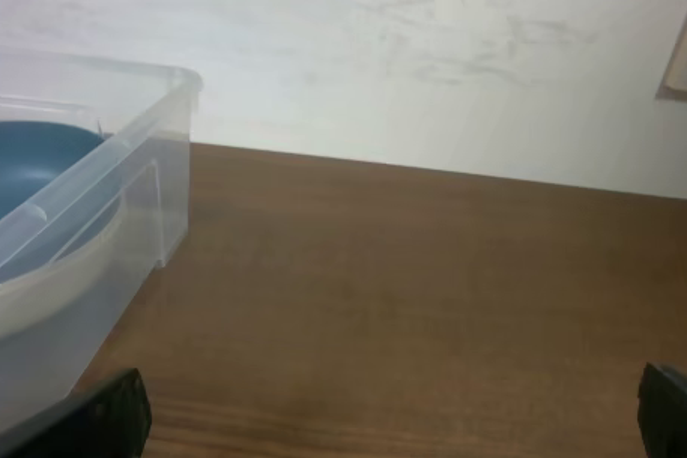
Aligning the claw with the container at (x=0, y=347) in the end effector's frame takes 16.3 cm left and 6.5 cm down.
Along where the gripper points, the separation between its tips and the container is 9.1 cm.
